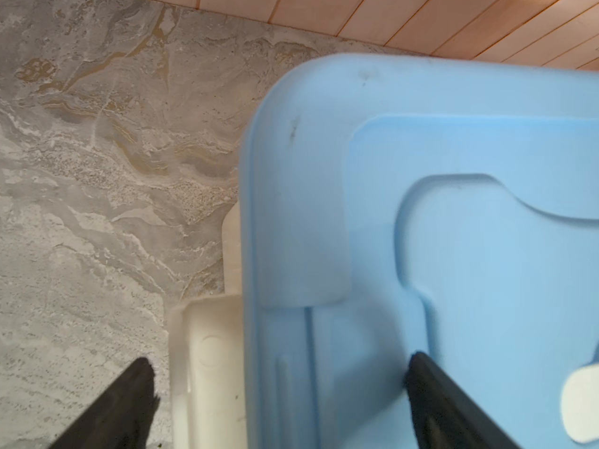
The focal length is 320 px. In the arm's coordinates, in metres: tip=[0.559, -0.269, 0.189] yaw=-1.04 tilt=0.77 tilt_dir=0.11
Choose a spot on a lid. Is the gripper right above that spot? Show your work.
Lid: at (491, 216)
Spot straight below the gripper: (276, 375)
Error right in the picture ≈ 0.072 m
Error up in the picture ≈ 0.044 m
Picture right, in the arm's axes = (cos(yaw), sin(yaw)) = (cos(-1.04), sin(-1.04)) = (0.506, -0.862)
Picture up, in the arm's axes = (-sin(yaw), cos(yaw)) = (0.862, 0.506)
Move = error right × picture right + error up × picture up = 0.072 × (0.506, -0.862) + 0.044 × (0.862, 0.506) = (0.074, -0.040) m
New position = tip + move = (0.559, -0.269) + (0.074, -0.040) = (0.633, -0.309) m
Length of the move = √(0.074² + (-0.040)²) = 0.084 m
Lined up (within 0.02 m)? 0.084 ≥ 0.02, so no
